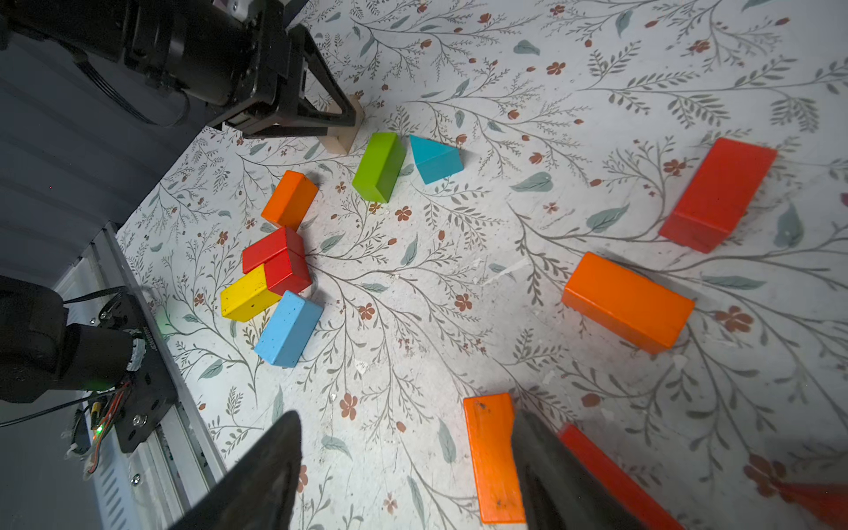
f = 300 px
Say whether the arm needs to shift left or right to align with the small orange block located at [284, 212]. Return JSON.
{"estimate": "left"}
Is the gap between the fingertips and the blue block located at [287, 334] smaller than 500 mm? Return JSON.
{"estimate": true}
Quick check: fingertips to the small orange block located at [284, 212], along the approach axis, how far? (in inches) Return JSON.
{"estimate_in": 10}
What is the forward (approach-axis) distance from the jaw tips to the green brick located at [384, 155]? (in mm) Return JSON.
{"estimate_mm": 244}
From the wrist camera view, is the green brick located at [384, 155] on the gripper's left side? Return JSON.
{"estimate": true}
